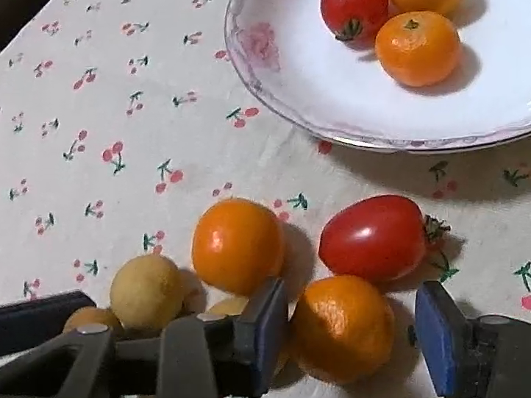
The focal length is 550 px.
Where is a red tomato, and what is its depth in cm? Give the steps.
Location: (354, 1)
Edge pixels: (320, 6), (387, 6)
Span in pixels = 387 - 320 = 67 px
Physical span ≈ 3.0 cm
Depth = focal length · physical span / span in pixels = 550 · 3.0 / 67 = 24.6 cm
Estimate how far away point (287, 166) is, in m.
0.23
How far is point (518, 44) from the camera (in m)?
0.23
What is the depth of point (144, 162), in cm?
24.8
